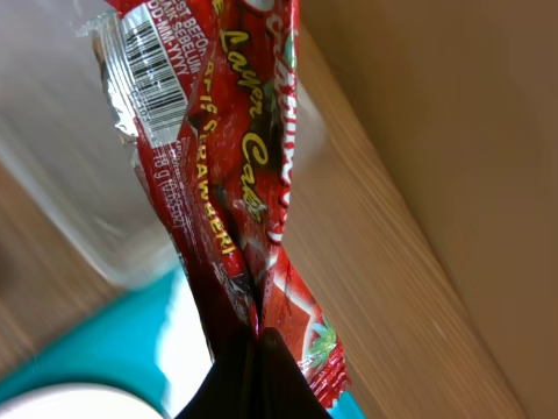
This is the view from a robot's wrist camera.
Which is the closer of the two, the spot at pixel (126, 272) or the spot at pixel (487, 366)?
the spot at pixel (126, 272)
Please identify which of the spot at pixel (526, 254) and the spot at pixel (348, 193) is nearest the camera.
the spot at pixel (526, 254)
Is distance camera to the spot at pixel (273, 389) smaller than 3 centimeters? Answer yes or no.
no
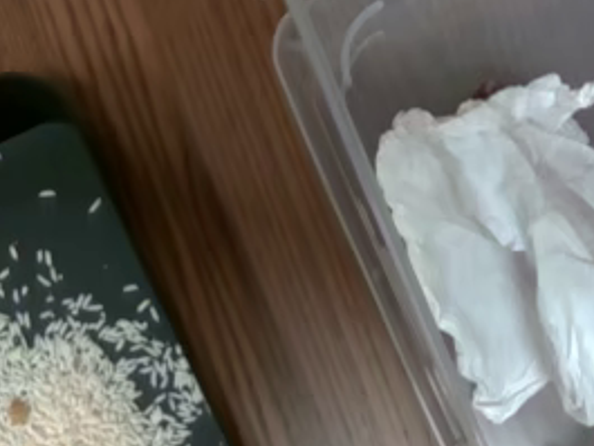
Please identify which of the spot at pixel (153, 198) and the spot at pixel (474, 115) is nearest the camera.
the spot at pixel (474, 115)
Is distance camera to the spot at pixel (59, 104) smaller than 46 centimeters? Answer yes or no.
yes
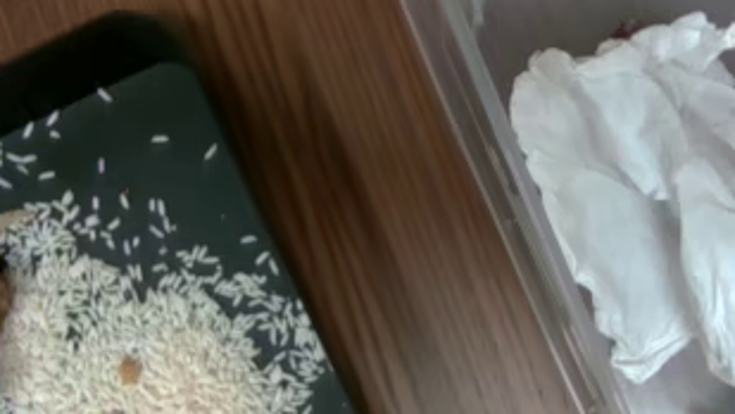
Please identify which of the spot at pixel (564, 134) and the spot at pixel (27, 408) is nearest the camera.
the spot at pixel (564, 134)
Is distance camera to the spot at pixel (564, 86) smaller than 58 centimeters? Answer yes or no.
yes
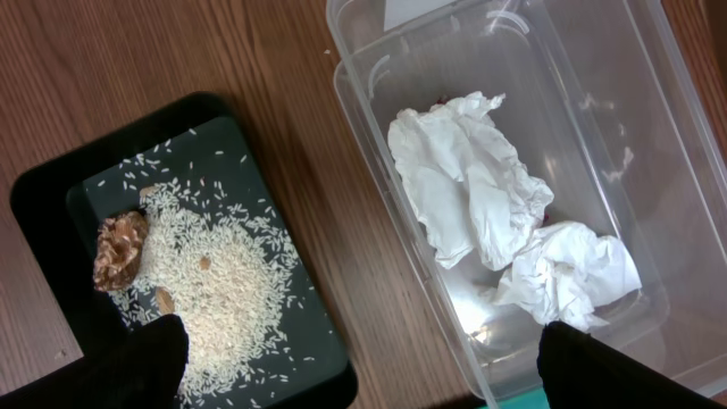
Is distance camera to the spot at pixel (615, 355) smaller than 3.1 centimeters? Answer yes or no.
no
